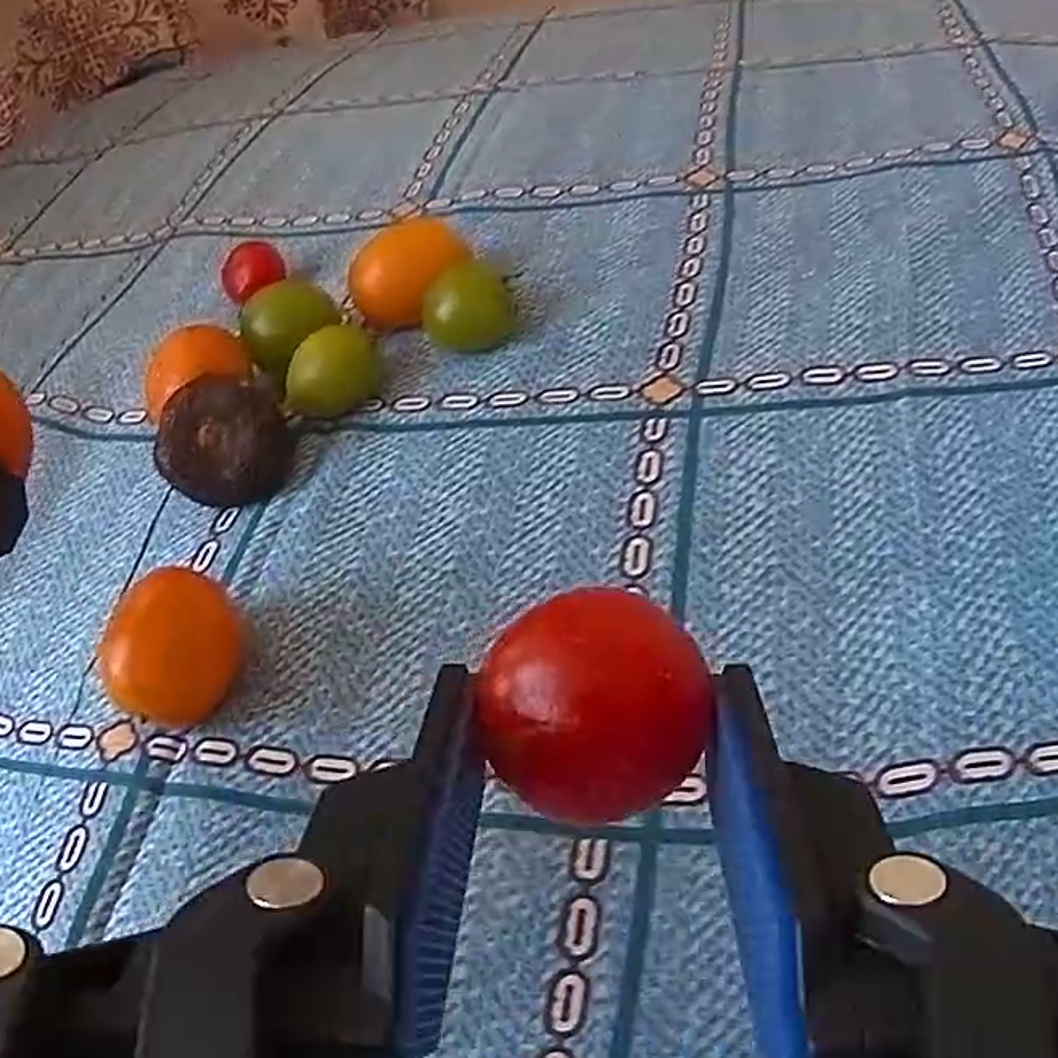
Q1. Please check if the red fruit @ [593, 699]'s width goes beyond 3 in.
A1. No.

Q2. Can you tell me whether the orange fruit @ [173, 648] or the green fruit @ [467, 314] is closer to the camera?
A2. The orange fruit.

